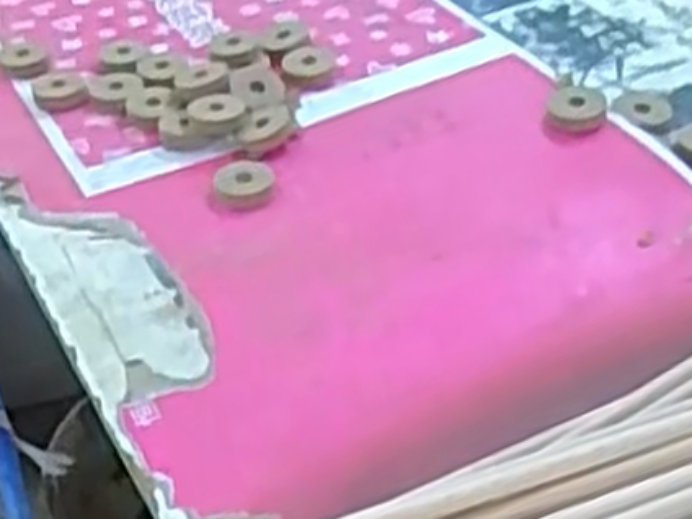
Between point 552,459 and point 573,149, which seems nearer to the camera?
point 552,459

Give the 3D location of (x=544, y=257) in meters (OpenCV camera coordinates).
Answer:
(0.102, -0.001, 0.654)

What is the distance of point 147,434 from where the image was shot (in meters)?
0.569

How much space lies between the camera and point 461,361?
0.594 meters

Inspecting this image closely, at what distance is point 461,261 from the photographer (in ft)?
2.149

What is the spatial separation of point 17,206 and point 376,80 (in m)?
0.240

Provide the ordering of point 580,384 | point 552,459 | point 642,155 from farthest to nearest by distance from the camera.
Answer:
point 642,155, point 580,384, point 552,459

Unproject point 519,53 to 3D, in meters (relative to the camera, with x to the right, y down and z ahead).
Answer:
(0.110, -0.131, 0.812)

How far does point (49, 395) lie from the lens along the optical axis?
140.4 centimetres

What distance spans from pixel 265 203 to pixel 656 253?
0.212 metres

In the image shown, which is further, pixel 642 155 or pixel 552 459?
pixel 642 155

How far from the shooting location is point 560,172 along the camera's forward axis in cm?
71.1

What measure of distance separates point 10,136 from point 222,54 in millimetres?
142

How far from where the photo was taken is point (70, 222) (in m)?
0.696

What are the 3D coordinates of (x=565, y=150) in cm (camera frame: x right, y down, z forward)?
(12.5, -6.1, 72.6)

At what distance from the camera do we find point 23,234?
69.8 cm

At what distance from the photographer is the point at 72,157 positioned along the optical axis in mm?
748

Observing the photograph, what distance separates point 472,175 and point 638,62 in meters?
0.169

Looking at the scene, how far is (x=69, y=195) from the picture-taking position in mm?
724

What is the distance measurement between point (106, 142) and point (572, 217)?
0.925 ft

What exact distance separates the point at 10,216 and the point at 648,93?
15.24 inches

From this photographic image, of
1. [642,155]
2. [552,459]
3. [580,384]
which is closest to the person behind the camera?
[552,459]
